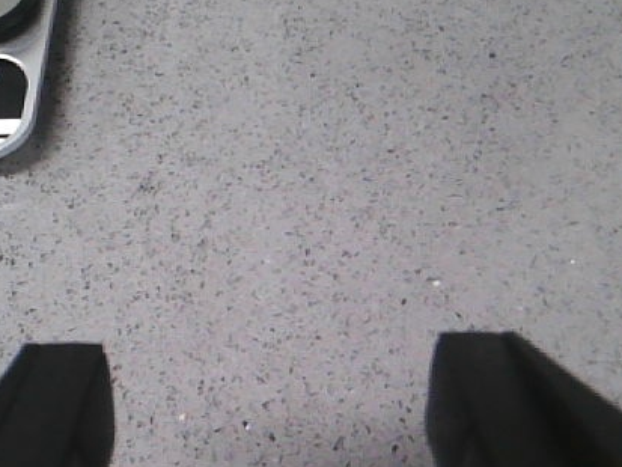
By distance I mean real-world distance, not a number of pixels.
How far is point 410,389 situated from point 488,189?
93 millimetres

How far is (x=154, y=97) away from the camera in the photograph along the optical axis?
32.7 cm

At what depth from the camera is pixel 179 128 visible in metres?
0.320

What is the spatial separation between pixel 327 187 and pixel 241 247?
0.148 feet

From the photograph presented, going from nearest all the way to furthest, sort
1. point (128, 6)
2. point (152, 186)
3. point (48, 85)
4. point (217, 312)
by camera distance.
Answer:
point (217, 312)
point (152, 186)
point (48, 85)
point (128, 6)

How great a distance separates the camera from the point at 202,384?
0.268 m

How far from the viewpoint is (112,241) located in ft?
0.960

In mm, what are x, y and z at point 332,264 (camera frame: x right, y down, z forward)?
(8, 12, 293)

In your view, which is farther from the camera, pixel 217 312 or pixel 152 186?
pixel 152 186

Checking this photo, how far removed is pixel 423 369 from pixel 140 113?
16.1 cm

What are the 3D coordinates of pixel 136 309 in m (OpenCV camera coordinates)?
(-0.066, 0.029, 0.280)

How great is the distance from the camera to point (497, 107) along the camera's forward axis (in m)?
0.334

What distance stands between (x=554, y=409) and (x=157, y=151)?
24.8cm

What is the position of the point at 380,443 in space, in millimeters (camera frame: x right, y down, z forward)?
(23, 72, 263)

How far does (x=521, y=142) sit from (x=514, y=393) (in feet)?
0.803

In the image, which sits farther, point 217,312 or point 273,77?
point 273,77

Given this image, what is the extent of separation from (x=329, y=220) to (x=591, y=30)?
164mm

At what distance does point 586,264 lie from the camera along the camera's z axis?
300mm

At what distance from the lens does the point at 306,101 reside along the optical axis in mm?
331

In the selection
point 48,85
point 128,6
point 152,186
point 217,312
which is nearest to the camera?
point 217,312

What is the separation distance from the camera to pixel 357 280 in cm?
29.1

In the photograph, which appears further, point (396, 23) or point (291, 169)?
point (396, 23)

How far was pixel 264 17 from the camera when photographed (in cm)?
35.4
